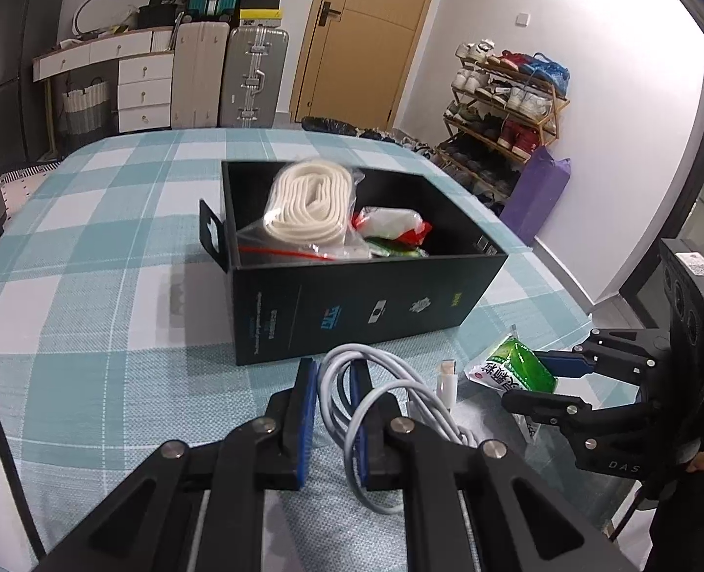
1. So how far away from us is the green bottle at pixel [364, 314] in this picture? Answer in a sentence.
This photo doesn't show any green bottle.
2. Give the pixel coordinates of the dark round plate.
I can't find the dark round plate in this picture.
